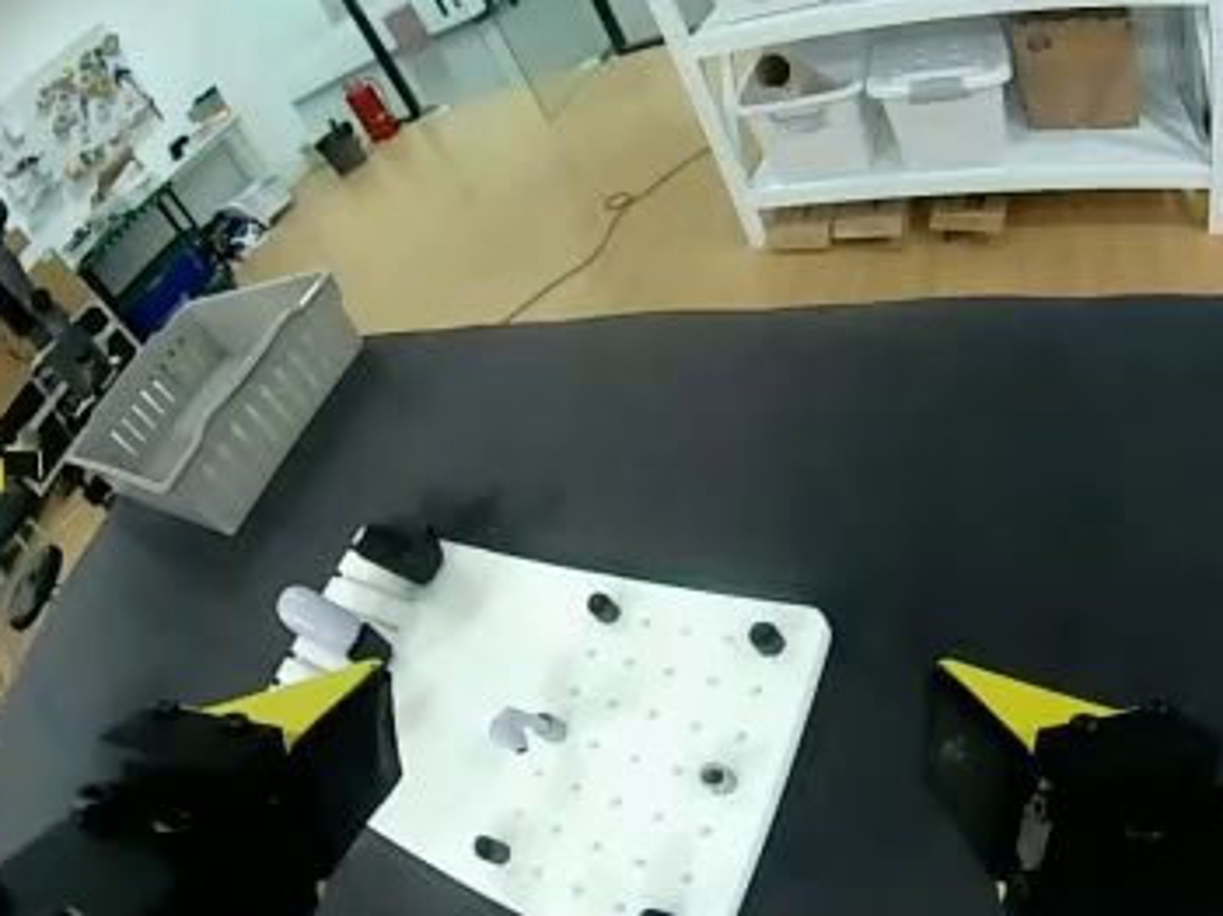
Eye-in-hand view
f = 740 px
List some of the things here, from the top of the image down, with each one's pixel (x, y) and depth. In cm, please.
brown cardboard box: [1077, 68], 130.6 cm
white plastic bin: [941, 92], 135.3 cm
white plastic bin: [822, 131], 155.4 cm
white metal shelf: [1158, 152], 129.7 cm
gray plastic basket: [204, 414], 68.5 cm

